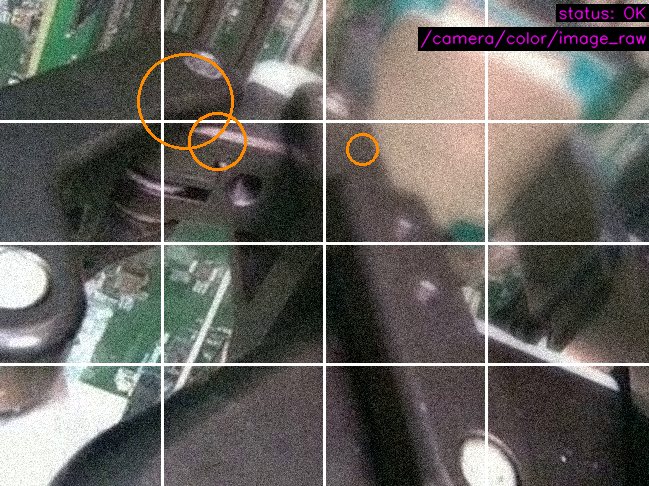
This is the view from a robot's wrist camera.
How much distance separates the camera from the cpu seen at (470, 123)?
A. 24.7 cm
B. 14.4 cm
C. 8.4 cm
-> B.
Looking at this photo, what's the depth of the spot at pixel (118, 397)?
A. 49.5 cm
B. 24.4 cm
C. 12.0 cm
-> B.
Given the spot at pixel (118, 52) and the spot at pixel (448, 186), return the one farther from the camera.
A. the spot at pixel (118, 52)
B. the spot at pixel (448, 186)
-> B.
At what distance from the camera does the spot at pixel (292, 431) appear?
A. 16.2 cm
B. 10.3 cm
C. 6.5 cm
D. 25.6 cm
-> C.
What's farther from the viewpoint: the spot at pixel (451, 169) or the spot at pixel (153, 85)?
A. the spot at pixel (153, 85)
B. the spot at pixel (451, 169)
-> B.
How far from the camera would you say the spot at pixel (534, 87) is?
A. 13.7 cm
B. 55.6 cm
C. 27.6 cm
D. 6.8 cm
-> A.
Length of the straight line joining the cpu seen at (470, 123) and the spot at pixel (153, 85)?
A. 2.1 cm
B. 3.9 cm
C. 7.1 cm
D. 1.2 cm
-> C.
